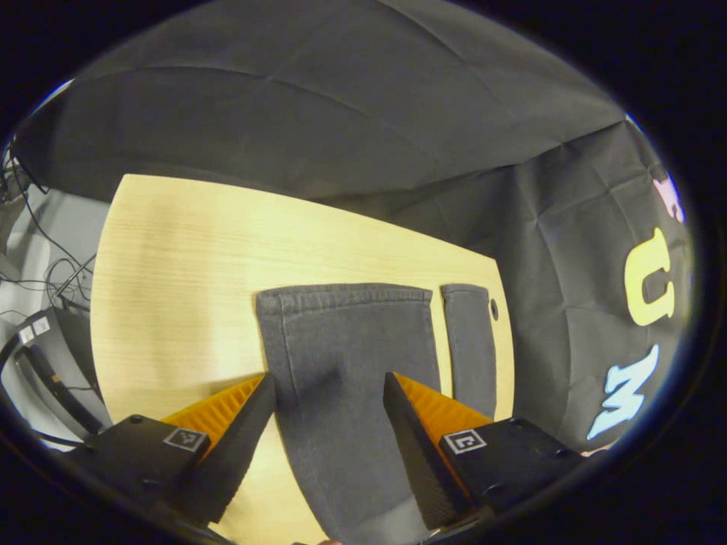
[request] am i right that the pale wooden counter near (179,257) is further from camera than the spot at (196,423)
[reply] Yes.
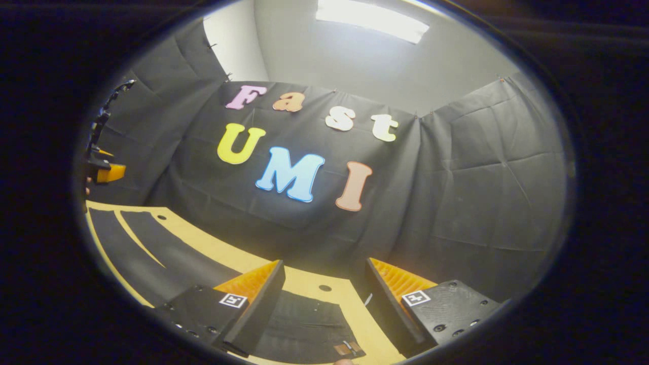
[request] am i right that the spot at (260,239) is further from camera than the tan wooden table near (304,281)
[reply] Yes.
